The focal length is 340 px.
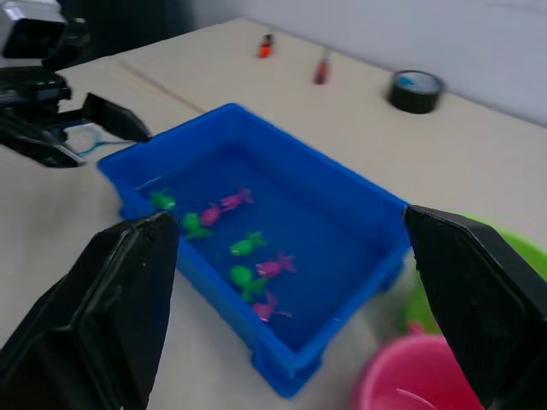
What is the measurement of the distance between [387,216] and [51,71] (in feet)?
1.089

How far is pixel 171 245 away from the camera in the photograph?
9.3 centimetres

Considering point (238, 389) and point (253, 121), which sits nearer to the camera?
point (238, 389)

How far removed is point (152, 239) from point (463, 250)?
6.9cm

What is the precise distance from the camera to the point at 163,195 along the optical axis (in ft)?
1.249

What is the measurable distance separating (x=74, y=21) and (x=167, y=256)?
0.896 feet

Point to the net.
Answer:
(85,137)

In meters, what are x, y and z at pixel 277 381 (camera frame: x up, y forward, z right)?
(-0.140, 0.260, 0.003)

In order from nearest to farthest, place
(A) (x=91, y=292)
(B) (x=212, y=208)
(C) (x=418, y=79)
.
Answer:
(A) (x=91, y=292) < (B) (x=212, y=208) < (C) (x=418, y=79)

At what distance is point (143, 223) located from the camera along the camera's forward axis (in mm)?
78

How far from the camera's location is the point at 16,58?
0.261m

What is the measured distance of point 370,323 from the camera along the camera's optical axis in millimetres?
296

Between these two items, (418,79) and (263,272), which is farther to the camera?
(418,79)

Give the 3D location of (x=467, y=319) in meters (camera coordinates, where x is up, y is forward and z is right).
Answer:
(-0.024, 0.070, 0.041)

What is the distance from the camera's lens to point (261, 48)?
0.720 m

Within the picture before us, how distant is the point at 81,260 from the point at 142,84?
626mm

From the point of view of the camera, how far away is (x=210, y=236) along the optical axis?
0.349 metres

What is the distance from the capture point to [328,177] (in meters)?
0.363
